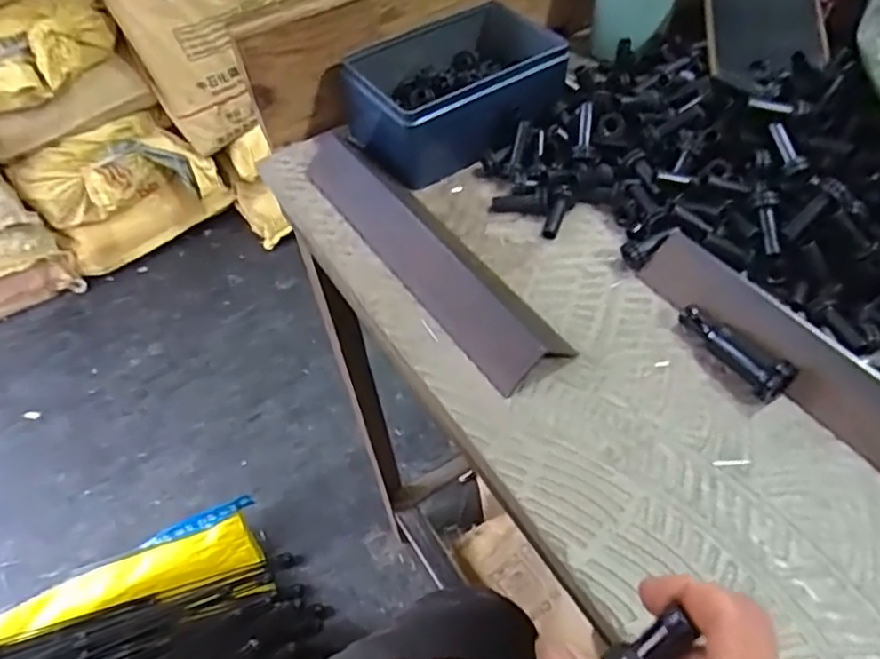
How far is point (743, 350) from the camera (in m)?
0.337
